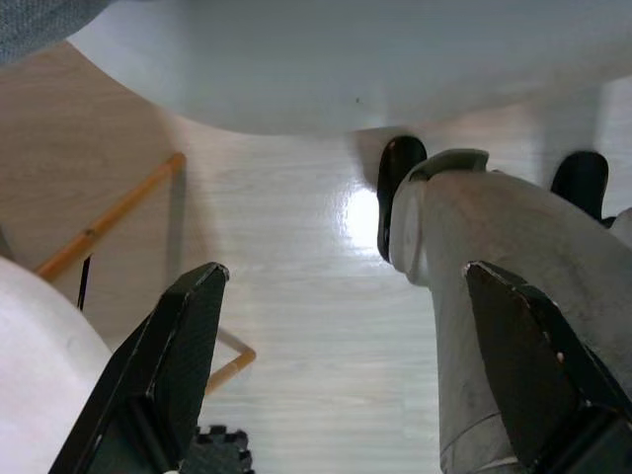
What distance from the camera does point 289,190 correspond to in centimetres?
66.8

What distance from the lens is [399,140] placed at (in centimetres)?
60.3

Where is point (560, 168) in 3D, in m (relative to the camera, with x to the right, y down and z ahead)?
(0.361, -0.101, 0.599)

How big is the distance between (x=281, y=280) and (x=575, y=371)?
666mm

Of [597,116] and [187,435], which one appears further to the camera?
[597,116]

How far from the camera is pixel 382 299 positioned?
28.87 inches

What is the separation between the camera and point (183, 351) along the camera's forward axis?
0.079 meters

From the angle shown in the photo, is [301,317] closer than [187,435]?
No

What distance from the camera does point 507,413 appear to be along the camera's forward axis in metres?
0.087

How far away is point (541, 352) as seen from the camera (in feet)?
0.252

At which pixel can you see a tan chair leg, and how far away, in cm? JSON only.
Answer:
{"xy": [108, 216], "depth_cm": 51.5}

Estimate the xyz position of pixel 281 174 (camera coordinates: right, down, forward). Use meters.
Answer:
(-0.061, -0.101, 0.660)

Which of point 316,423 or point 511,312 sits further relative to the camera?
point 316,423

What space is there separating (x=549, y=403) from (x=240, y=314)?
0.712 m

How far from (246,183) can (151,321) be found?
0.606 m

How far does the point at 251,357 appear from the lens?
0.753 meters

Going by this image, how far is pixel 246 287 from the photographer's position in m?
0.731

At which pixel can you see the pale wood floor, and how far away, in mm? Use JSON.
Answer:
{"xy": [296, 296], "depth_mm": 734}

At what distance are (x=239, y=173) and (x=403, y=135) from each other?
10.58 inches
